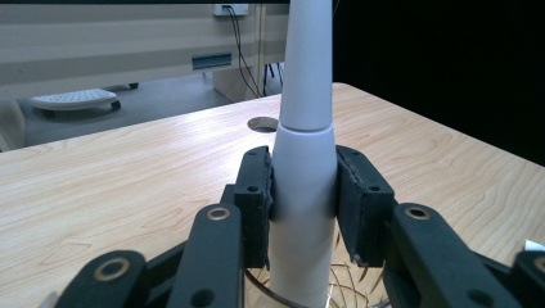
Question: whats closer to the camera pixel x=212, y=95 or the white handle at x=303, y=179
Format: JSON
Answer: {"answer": "white handle at x=303, y=179"}

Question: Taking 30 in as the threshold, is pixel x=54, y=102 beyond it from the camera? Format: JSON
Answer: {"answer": true}

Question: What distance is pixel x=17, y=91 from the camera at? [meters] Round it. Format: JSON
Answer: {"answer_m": 1.00}

